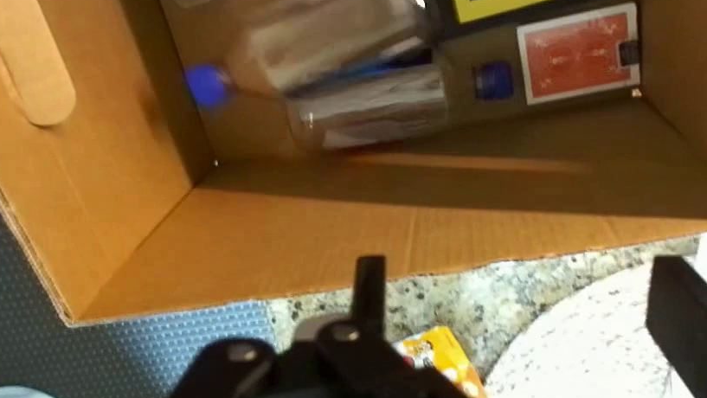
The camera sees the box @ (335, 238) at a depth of 41.4 cm.
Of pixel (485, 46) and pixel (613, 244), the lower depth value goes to pixel (613, 244).
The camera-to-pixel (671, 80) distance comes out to 41.8 cm.
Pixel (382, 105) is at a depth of 51.4 cm.
